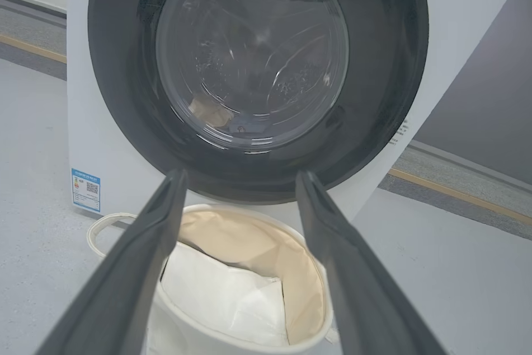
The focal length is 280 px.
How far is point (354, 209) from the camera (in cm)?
54.9
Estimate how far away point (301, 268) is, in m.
0.536
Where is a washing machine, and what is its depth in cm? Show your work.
Position in the image: (265, 62)
Edge pixels: (67, 91), (445, 91)
Size in pixels = 445 - 67 = 378 px
Physical size ≈ 64.7 cm
Depth = focal length * physical size / size in pixels = 280 * 64.7 / 378 = 47.9 cm
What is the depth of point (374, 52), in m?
0.377
